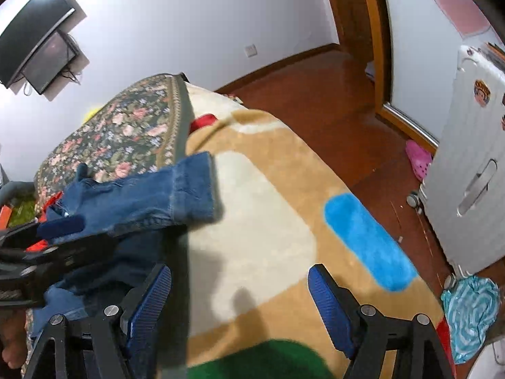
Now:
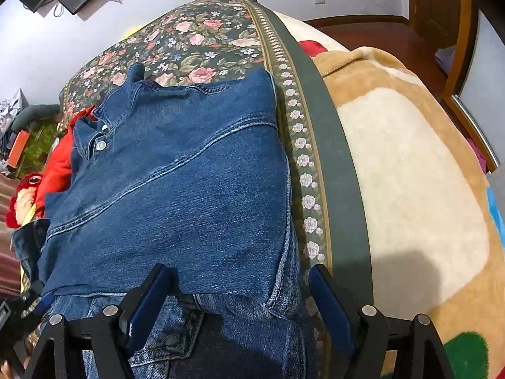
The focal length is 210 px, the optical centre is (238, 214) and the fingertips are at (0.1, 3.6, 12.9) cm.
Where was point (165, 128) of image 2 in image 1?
[98, 217]
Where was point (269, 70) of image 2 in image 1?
[158, 160]
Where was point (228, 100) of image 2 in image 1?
[128, 194]
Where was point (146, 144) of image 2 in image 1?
[88, 229]
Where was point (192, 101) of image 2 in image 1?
[113, 195]
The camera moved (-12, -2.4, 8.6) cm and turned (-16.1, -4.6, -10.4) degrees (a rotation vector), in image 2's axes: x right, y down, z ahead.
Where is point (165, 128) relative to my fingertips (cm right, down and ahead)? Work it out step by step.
Same point in image 1: (98, 217)
Lens distortion: too large to triangulate
Estimated depth ≈ 21.3 cm
Right of the camera ≈ -8.1 cm
Down from the camera ≈ -9.6 cm
From the fingertips = (right, down, depth) − fingertips = (-8.1, -9.6, 21.3) − (0.1, 3.6, 12.9) = (-8.2, -13.2, 8.4) cm
Between the fingers? no
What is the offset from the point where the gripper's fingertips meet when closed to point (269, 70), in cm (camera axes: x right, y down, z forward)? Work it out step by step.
Same point in image 1: (158, 160)
Lens distortion: too large to triangulate
Estimated depth ≈ 22.1 cm
Right of the camera ≈ 4.0 cm
Down from the camera ≈ -18.4 cm
From the fingertips = (right, down, depth) − fingertips = (4.0, -18.4, 22.1) − (0.1, 3.6, 12.9) = (3.9, -22.0, 9.2) cm
Between the fingers? no
